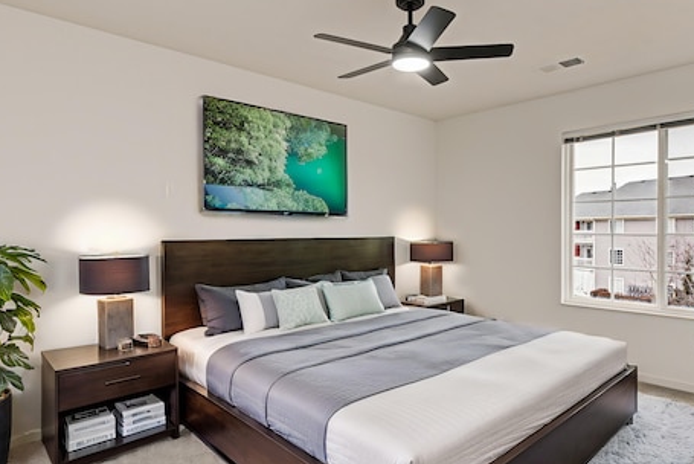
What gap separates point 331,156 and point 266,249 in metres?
1.15

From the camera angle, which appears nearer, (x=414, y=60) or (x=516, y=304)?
(x=414, y=60)

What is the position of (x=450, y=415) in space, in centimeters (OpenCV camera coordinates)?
(44, 78, 190)

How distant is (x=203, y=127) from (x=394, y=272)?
251 cm

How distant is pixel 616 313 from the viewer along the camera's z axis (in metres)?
3.99

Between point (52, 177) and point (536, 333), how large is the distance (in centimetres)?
344

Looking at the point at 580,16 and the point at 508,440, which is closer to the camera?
the point at 508,440

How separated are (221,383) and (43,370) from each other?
1187 mm

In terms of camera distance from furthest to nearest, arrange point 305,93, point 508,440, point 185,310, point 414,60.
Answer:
point 305,93, point 185,310, point 414,60, point 508,440

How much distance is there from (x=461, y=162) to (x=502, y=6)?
2729 millimetres

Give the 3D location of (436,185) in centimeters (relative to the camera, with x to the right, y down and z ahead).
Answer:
(114, -58, 565)

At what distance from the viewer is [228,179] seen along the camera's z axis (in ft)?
12.8

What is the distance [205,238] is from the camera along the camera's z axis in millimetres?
3874

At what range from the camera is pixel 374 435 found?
1.80 metres

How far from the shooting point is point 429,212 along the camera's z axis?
18.4ft

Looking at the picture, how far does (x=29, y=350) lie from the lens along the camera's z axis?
3.16 metres

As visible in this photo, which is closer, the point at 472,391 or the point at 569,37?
the point at 472,391

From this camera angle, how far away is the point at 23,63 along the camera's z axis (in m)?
3.12

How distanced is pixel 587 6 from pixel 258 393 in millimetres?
2949

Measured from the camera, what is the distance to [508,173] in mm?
4844

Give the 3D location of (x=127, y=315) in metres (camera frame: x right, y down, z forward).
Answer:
(-1.44, 0.56, 3.25)

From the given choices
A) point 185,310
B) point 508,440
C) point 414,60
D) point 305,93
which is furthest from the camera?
point 305,93

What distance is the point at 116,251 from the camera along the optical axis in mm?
3444
